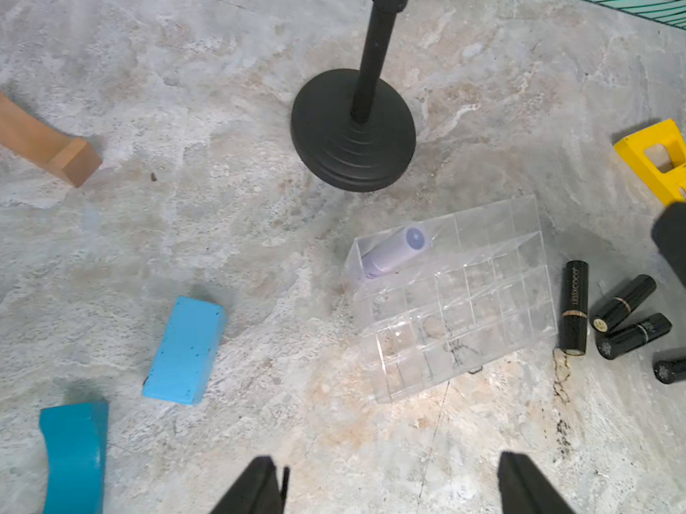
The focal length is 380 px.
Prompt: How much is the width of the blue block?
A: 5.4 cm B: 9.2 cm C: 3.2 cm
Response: C: 3.2 cm

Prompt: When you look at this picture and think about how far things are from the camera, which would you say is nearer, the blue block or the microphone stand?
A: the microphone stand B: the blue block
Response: B: the blue block

